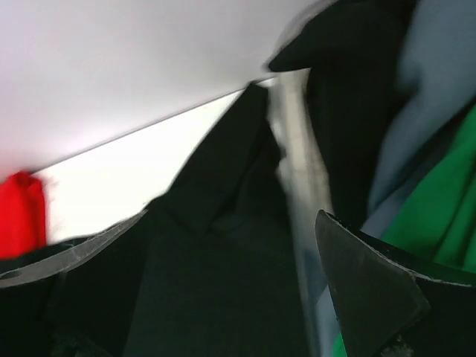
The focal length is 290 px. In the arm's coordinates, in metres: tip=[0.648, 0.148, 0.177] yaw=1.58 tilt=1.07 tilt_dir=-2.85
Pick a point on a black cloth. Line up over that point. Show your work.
Black cloth: at (216, 298)
Spot straight below the gripper: (304, 219)
Error right in the picture ≈ -0.102 m
Error up in the picture ≈ -0.086 m
Picture right, in the arm's axes = (cos(yaw), sin(yaw)) = (cos(1.58), sin(1.58)) = (-0.009, 1.000)
Picture up, in the arm's axes = (-sin(yaw), cos(yaw)) = (-1.000, -0.009)
Move = error right * picture right + error up * picture up = -0.102 * (-0.009, 1.000) + (-0.086) * (-1.000, -0.009) = (0.087, -0.101) m
Target = tip + move = (0.648, 0.148) + (0.087, -0.101) = (0.735, 0.047) m
Distance to move = sqrt(0.087^2 + (-0.101)^2) = 0.133 m
Lined up to begin with (within 0.02 m)? 0.133 >= 0.02, so no
